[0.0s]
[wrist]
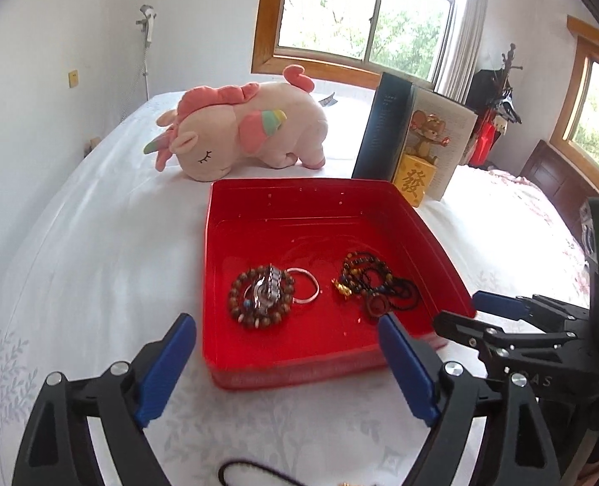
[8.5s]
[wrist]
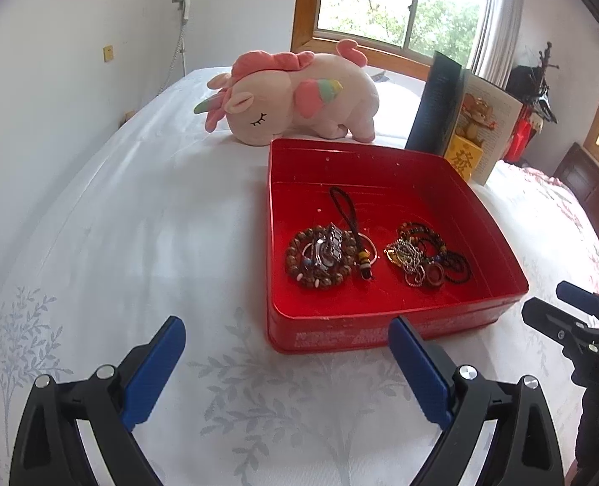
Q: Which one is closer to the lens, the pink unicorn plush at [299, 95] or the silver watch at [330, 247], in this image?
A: the silver watch
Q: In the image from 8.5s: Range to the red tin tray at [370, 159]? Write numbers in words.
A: three hundred twenty-three millimetres
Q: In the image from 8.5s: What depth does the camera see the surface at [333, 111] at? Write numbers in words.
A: three hundred eighty-five millimetres
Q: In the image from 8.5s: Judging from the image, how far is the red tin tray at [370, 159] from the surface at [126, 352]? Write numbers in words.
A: three hundred fifty-three millimetres
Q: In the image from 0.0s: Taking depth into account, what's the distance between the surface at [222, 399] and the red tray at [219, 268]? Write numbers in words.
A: one hundred forty-eight millimetres
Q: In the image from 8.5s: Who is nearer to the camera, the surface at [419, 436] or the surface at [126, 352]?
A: the surface at [419, 436]
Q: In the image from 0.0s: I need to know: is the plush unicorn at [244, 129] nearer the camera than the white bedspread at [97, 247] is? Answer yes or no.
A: no
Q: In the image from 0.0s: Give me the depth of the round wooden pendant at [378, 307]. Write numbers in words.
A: two hundred seventy-three millimetres
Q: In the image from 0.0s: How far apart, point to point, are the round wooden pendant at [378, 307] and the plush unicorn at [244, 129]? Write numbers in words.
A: three hundred three millimetres
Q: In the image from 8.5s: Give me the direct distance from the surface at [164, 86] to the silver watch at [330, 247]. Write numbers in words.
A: one thousand seven hundred sixty-seven millimetres
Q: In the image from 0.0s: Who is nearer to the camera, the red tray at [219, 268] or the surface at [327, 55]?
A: the red tray at [219, 268]
